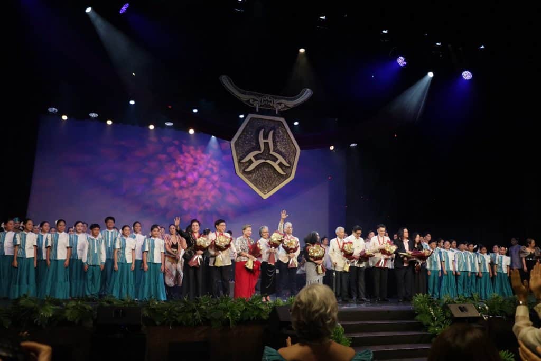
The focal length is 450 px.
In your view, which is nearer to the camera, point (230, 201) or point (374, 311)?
point (374, 311)

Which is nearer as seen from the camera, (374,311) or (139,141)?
(374,311)

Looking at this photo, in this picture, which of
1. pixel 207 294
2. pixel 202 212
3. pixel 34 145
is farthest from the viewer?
pixel 202 212

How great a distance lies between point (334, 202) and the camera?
15570mm

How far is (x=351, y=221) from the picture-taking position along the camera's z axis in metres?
15.4

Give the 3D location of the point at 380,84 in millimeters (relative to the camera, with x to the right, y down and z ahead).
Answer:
(3073, -2680, 12641)

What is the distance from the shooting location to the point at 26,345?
1.88 metres

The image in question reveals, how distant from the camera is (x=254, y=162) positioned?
9.95 meters

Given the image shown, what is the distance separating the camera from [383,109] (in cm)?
1337

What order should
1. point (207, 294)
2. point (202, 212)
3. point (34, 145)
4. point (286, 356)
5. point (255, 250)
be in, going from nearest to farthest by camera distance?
point (286, 356)
point (207, 294)
point (255, 250)
point (34, 145)
point (202, 212)

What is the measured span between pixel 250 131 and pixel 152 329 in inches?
210

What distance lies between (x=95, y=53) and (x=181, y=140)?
4122mm

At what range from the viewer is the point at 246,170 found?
9.89 metres

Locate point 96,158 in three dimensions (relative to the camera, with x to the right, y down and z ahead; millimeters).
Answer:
(-4916, -612, 12734)

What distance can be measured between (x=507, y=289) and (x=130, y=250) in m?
10.8

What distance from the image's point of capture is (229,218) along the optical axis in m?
14.3

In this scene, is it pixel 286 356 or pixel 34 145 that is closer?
pixel 286 356

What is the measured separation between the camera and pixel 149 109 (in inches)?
450

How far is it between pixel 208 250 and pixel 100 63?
5.49 m

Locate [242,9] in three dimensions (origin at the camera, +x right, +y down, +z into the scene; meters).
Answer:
(-0.64, -3.86, 10.17)

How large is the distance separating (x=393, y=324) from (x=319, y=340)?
551 centimetres

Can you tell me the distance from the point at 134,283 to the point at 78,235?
4.70 ft

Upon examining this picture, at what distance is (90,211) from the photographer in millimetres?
12547
